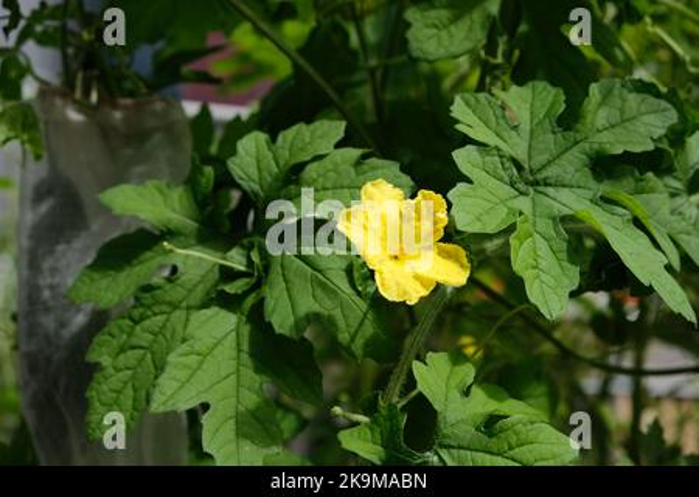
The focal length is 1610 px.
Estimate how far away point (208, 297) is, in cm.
62.1
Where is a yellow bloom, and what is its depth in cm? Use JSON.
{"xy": [404, 241], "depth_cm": 54.9}
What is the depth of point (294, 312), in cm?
58.5
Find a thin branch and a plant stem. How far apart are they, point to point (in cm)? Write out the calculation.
Thin branch: at (205, 257), depth ≈ 62.1 cm
Plant stem: at (415, 344), depth ≈ 56.8 cm
Offset across the image ≈ 8.4 cm
Depth offset = 62.1 - 56.8 = 5.3 cm
Straight-line distance = sqrt(offset across the image^2 + depth offset^2) = sqrt(8.4^2 + 5.3^2) = 9.9 cm
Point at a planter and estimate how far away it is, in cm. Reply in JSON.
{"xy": [69, 250], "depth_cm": 69.8}
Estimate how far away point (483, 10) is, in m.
0.649
